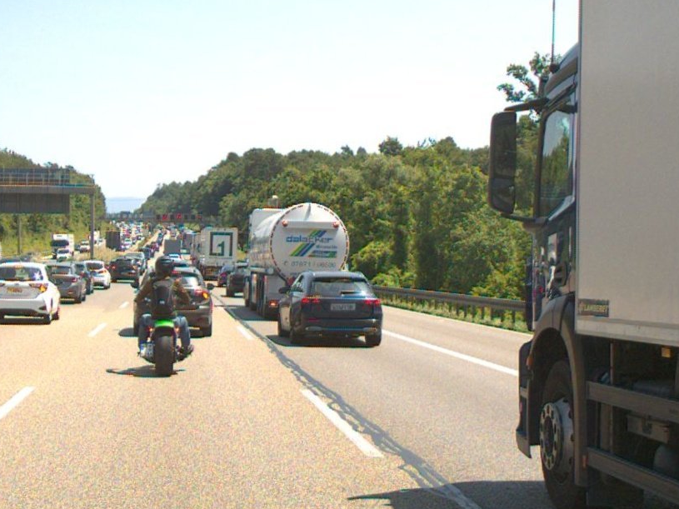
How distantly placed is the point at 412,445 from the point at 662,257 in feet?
17.8

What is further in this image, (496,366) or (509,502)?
(496,366)

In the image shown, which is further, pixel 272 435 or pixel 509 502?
pixel 272 435

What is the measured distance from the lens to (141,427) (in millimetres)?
12750

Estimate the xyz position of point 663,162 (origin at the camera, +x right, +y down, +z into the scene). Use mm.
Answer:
(1630, -445, 6993)

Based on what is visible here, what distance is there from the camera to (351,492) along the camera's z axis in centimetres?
927

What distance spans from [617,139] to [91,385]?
420 inches

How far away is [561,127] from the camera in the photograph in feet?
31.6

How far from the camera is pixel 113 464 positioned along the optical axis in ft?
33.9

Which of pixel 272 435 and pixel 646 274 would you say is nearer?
pixel 646 274

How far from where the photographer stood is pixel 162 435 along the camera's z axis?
12.1 meters

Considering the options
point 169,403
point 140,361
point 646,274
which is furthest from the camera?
point 140,361

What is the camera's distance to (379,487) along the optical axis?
9.51 metres

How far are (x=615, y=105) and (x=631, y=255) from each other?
864 mm

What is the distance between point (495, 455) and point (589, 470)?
287 cm

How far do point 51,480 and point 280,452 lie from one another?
2.34m

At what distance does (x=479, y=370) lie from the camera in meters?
21.4

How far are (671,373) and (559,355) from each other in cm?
126

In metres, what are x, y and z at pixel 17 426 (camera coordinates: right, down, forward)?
(-3.02, 1.55, 12.45)

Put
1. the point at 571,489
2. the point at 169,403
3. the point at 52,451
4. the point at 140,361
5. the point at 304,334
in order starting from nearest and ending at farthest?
1. the point at 571,489
2. the point at 52,451
3. the point at 169,403
4. the point at 140,361
5. the point at 304,334

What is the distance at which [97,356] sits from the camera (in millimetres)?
22378

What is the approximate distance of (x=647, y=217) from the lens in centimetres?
718

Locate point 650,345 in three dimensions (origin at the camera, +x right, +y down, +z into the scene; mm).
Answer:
(1674, 470, 7468)
